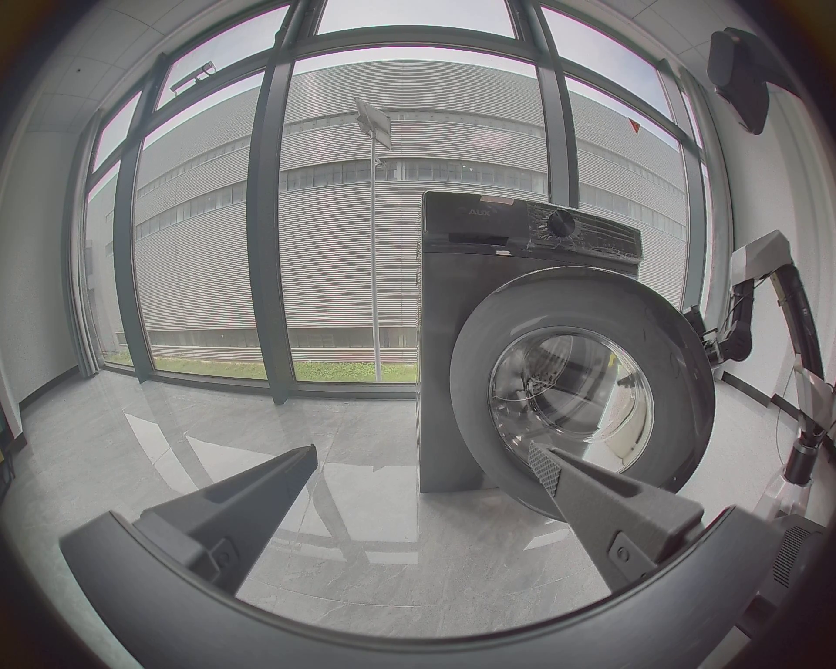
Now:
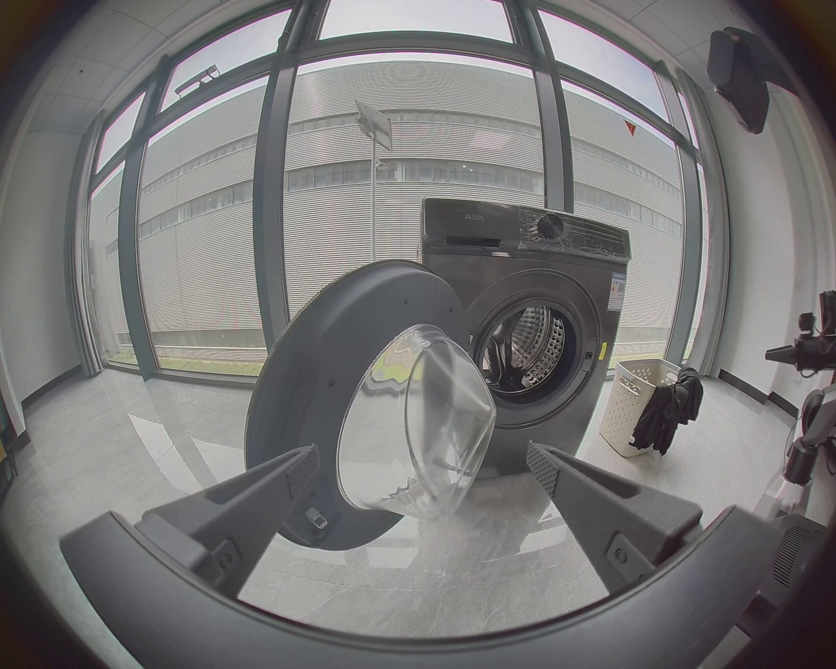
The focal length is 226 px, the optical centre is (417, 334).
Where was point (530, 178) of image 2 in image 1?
[531, 178]
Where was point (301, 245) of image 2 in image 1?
[298, 245]
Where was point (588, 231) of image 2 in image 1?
[600, 230]
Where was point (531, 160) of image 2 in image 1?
[533, 160]
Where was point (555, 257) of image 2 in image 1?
[566, 257]
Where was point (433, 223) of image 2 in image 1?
[434, 219]
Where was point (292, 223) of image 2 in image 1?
[289, 223]
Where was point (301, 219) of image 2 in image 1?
[298, 219]
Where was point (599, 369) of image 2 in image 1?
[608, 376]
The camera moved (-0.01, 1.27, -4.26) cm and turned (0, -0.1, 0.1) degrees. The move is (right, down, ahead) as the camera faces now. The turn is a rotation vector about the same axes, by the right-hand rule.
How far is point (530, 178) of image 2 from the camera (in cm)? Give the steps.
Same point in image 1: (531, 178)
Lens distortion: too large to triangulate
Depth ≈ 98.2 cm
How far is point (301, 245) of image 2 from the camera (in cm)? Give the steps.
Same point in image 1: (298, 245)
Lens distortion: too large to triangulate
Depth ≈ 106.2 cm
